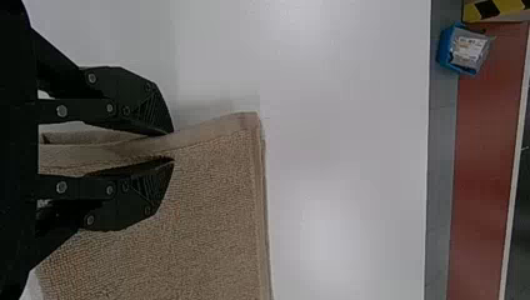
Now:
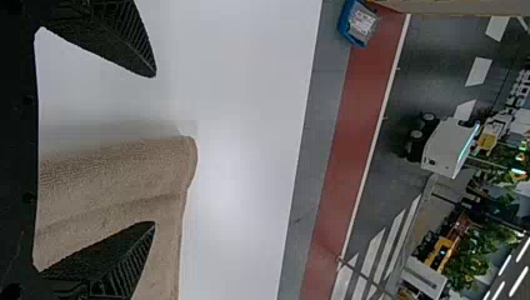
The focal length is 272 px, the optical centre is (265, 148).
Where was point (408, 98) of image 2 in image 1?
out of view
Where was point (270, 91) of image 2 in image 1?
[378, 194]
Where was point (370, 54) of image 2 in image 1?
[486, 78]
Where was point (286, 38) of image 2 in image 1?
[390, 130]
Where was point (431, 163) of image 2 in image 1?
out of view
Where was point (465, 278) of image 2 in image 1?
out of view
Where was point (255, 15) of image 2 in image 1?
[350, 119]
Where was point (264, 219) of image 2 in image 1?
out of view
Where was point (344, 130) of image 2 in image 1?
[467, 172]
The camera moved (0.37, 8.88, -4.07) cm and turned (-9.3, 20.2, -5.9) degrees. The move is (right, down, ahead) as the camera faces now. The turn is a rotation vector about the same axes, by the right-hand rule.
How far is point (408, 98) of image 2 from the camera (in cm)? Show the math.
Match in image 1: out of view, so can't triangulate
Estimated depth ≈ 318.9 cm
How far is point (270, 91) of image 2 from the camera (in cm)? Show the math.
Match in image 1: (378, 194)
Lens distortion: small
With the camera's turn undone = (378, 194) rotated by (9.3, -20.2, 5.9) degrees = (273, 153)
Disparity in y = 153 − 91 = 62 px
Pixels from centre = 153 − 148 = 5 px
Depth = (focal length × move down − pixels from centre × move ahead) / disparity = (272 × 8.88 − 5 × (-4.07)) / 62 = (2415.36 − (-20.35)) / 62 = 2435.71 / 62 = 39.3 cm
